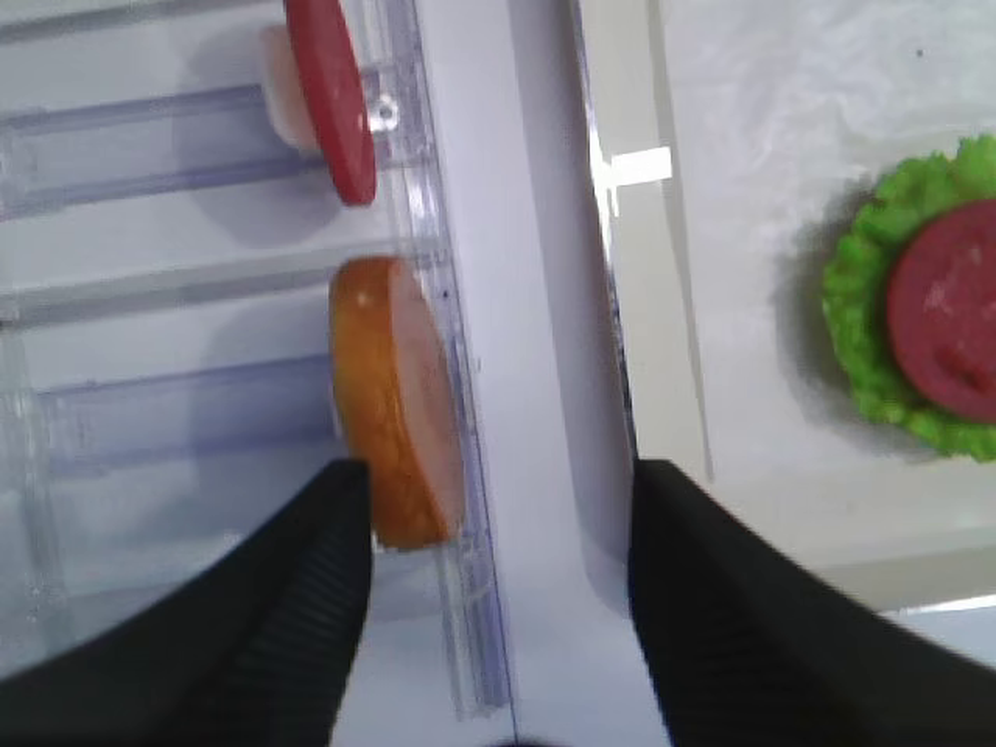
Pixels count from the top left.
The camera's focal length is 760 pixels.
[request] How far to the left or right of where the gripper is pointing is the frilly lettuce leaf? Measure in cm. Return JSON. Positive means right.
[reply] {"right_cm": 15.2}
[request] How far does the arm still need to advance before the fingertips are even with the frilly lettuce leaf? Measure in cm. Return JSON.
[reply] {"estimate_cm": 16.6}
